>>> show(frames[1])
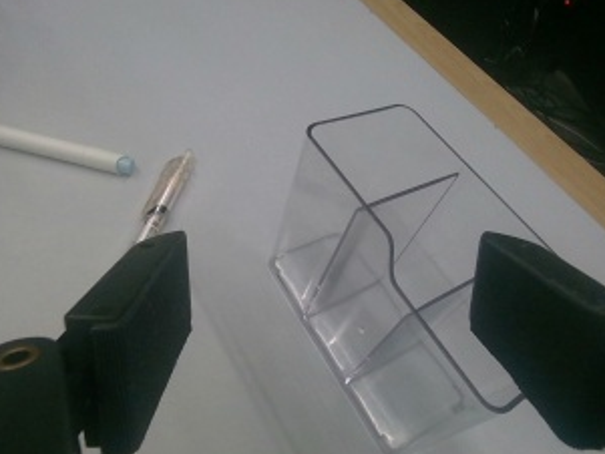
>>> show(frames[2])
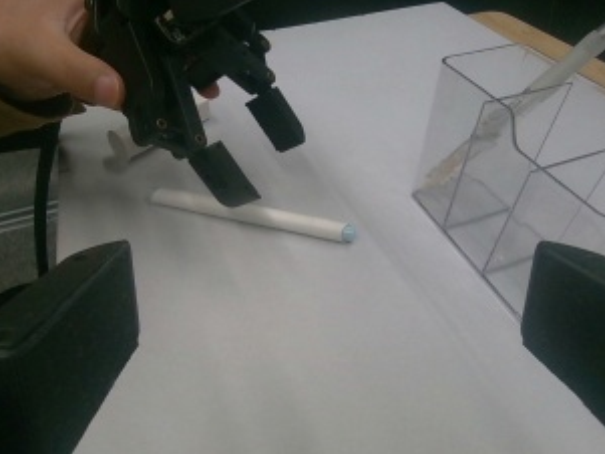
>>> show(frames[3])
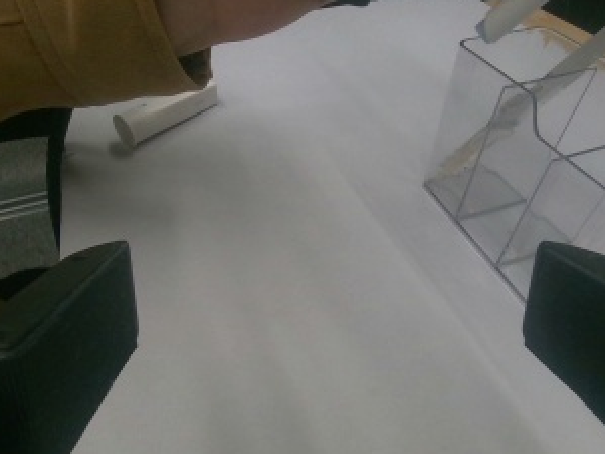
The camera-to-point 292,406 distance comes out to 20.3 cm.
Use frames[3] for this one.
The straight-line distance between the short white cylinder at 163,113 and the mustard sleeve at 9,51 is 12.5 cm.
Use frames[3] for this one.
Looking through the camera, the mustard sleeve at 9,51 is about 22.9 cm away.
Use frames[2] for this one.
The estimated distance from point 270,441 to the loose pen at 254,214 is 14.3 cm.
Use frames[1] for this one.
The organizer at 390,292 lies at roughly 16.8 cm from the camera.
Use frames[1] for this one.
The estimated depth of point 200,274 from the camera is 24.3 cm.
